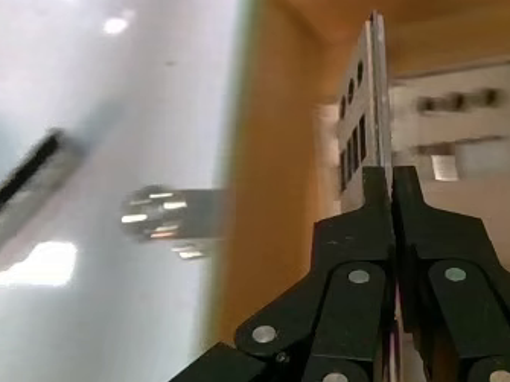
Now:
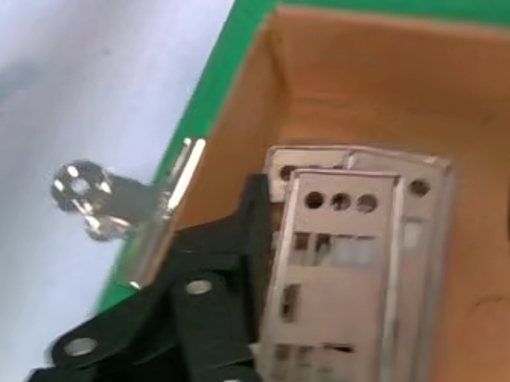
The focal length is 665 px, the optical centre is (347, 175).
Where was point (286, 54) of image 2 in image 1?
out of view
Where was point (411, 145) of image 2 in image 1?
[470, 52]
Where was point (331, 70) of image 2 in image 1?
out of view
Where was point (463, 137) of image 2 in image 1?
out of view
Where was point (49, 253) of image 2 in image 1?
[176, 277]
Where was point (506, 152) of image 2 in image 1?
out of view
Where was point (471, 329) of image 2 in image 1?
out of view
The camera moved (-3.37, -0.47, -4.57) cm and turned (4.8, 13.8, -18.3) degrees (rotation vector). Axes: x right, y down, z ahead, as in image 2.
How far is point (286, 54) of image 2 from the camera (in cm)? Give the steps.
In image 1: out of view, so can't triangulate
Estimated depth ≈ 29.5 cm
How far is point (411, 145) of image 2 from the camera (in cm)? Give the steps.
In image 1: (470, 52)
Lens distortion: small
Corrected for the turn = (470, 52) rotated by (-4.8, -13.8, 18.3) degrees = (333, 128)
Disparity in x = 333 − 411 = -78 px
Pixels from centre = 333 − 347 = -14 px
Depth = (focal length × move right − pixels from centre × move ahead) ÷ disparity = (665 × (-3.37) − (-14) × (-4.57)) ÷ (-78) = (-2241.05 − 63.98) ÷ (-78) = -2305.03 ÷ (-78) = 29.6 cm
